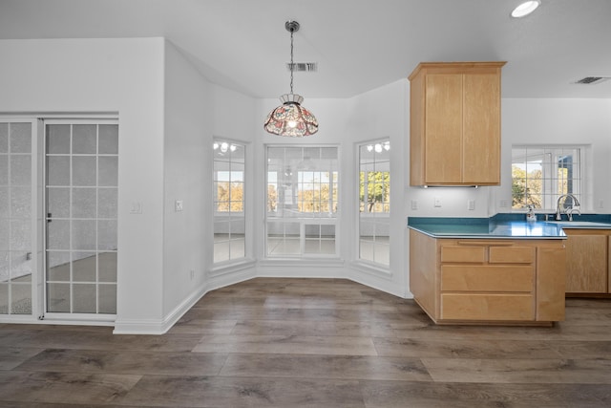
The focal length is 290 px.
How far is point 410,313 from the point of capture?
324 centimetres

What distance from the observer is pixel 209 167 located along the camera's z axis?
13.0ft

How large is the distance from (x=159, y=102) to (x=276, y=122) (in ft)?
4.20

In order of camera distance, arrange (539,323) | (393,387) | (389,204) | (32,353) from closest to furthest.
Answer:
(393,387)
(32,353)
(539,323)
(389,204)

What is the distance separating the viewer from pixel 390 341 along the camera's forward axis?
2.63 m

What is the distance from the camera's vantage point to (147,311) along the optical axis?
110 inches

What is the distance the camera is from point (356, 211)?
174 inches

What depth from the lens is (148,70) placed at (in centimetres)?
280

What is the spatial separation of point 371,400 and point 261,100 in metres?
4.05

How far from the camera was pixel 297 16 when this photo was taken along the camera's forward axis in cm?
249

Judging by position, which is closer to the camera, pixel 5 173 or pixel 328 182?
pixel 5 173

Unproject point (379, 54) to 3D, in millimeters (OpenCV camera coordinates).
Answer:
(804, -1618, 3145)

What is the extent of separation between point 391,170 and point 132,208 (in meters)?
3.10

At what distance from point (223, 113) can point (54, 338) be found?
10.2ft

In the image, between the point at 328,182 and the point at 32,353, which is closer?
the point at 32,353

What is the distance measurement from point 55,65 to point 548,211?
21.2 ft

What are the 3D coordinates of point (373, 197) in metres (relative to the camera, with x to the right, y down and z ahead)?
(1.01, -0.10, 4.29)

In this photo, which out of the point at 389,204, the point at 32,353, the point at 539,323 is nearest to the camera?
the point at 32,353

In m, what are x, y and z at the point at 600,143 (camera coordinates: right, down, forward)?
(4.39, -0.90, 4.32)

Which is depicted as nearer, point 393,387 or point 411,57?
point 393,387

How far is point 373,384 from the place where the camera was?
2.05 metres

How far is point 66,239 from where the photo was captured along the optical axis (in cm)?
295

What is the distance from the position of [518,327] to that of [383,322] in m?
1.35
